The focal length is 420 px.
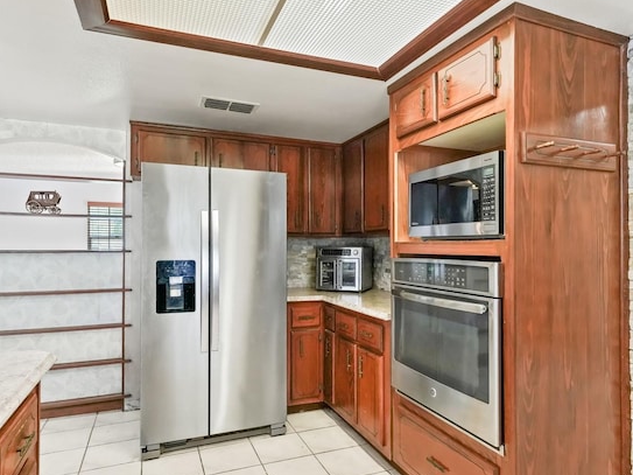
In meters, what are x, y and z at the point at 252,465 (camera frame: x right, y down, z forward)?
(-0.39, 1.37, 2.52)

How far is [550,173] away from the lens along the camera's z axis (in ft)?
5.58

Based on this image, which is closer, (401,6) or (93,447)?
(401,6)

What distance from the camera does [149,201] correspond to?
2.60m

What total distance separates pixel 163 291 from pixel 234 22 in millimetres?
1623

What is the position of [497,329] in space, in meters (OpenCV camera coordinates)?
(0.72, 0.37, 1.66)

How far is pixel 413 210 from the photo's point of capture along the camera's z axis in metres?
2.27

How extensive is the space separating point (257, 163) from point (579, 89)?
2.46 metres

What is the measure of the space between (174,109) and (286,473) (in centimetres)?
247

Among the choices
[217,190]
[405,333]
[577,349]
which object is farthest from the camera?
[217,190]

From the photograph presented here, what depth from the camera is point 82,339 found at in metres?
3.39

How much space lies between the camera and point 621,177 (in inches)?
73.5

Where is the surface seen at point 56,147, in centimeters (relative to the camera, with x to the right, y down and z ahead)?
(-208, -72, 334)

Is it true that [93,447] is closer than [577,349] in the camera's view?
No

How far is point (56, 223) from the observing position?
3294 millimetres

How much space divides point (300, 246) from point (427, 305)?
2.16m

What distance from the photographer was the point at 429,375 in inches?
81.0

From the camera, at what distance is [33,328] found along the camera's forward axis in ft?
10.6

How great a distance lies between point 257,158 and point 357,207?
968 mm

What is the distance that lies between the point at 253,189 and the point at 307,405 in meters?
1.78

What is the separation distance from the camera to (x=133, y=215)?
346 cm

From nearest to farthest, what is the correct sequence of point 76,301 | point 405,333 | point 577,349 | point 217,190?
point 577,349 → point 405,333 → point 217,190 → point 76,301
